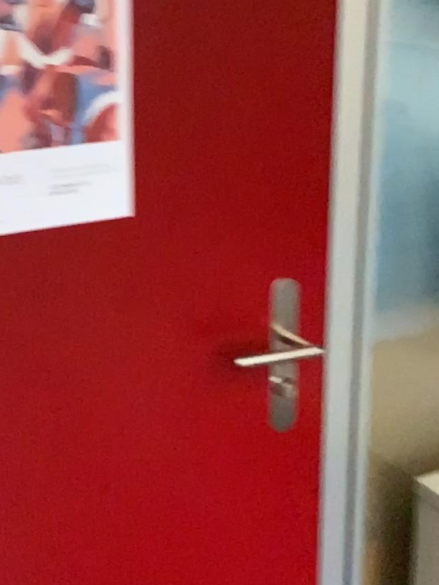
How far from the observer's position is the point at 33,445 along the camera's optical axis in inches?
55.1

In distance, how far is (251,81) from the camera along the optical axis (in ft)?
4.56

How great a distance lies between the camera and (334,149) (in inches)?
58.3

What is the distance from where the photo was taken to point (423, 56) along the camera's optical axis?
9.41 ft

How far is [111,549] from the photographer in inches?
59.3

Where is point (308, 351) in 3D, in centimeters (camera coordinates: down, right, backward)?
(8, 13, -157)

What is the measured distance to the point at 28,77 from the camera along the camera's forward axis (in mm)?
1240

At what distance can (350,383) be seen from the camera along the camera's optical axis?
161 centimetres

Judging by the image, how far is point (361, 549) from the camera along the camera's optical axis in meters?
1.76

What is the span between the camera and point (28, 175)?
4.20ft

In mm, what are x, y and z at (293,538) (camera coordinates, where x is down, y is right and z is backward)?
(361, 108, -1670)

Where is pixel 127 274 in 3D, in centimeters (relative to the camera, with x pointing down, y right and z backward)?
(-2, -12, -139)
